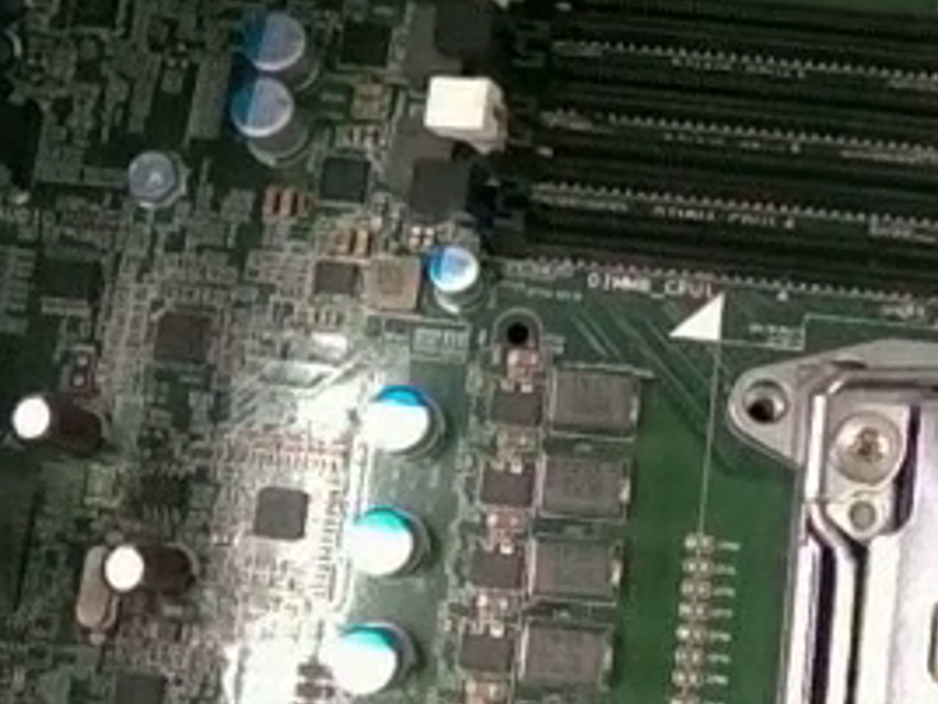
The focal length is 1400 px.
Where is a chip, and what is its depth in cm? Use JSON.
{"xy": [586, 401], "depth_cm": 16.9}
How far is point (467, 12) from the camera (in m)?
0.166
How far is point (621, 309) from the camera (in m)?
0.178
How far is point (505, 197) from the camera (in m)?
0.167
